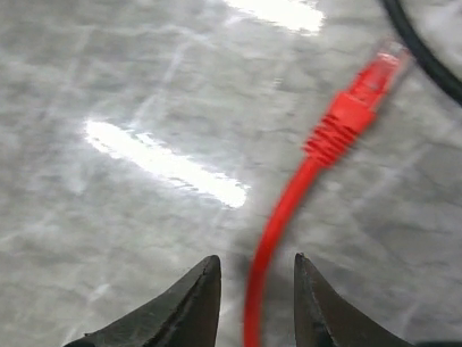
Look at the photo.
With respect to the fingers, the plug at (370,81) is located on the right.
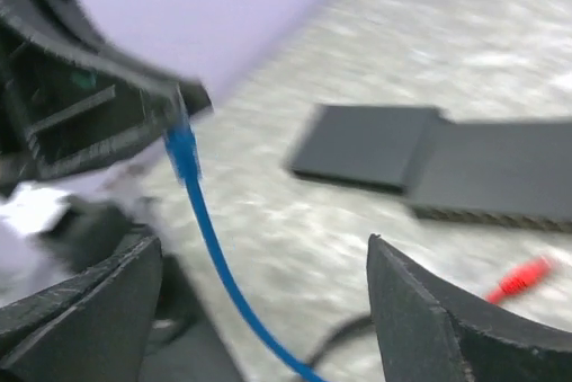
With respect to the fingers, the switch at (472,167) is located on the right.
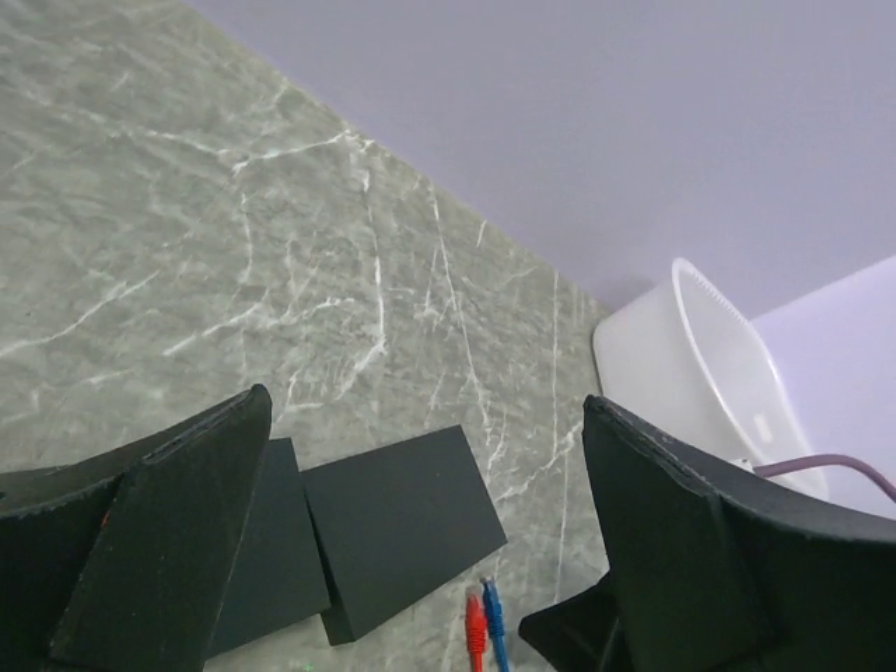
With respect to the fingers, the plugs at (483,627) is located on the right.
